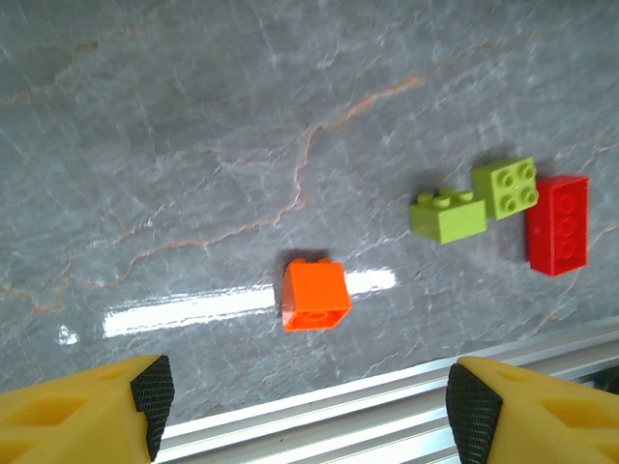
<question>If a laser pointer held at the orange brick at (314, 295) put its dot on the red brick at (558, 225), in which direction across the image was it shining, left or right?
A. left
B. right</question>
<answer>B</answer>
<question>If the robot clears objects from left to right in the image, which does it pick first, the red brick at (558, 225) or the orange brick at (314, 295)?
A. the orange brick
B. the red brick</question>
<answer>A</answer>
